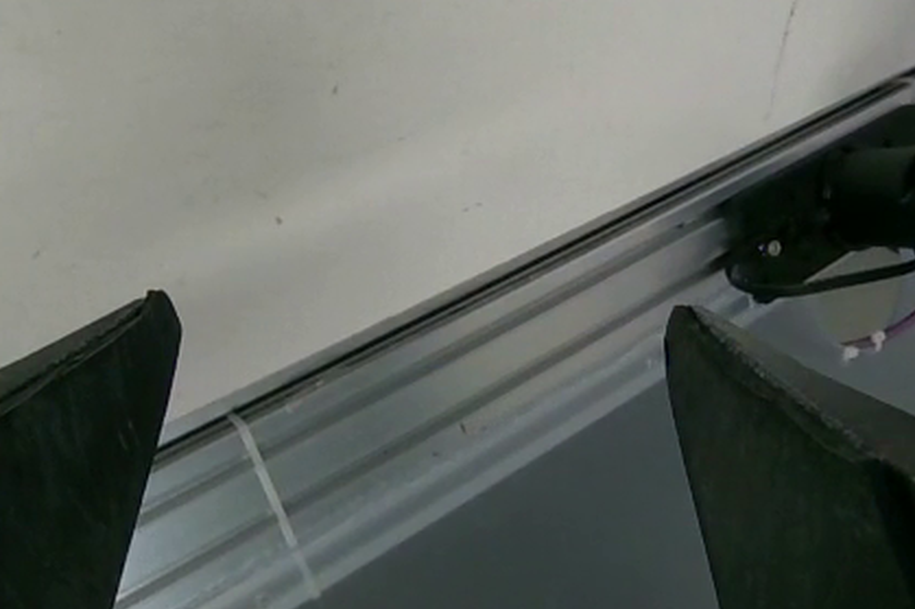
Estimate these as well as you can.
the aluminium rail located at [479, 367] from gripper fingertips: 29.0 cm
